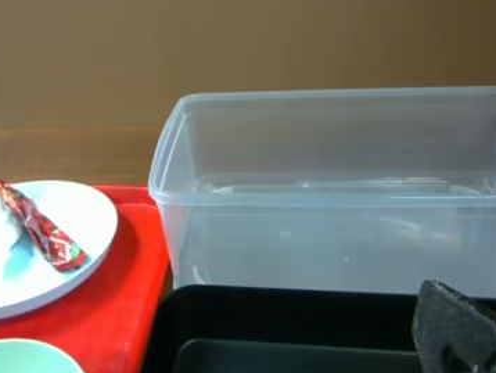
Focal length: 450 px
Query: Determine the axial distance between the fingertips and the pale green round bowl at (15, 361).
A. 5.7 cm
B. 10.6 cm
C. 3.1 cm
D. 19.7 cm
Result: B.
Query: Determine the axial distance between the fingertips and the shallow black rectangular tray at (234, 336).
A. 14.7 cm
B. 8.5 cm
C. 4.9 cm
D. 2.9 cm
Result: A.
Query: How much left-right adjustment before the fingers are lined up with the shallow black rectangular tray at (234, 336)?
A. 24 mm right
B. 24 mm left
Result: A.
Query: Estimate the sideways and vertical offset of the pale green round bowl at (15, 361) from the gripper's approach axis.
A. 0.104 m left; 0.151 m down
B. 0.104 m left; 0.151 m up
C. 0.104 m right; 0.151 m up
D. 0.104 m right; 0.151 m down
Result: A.
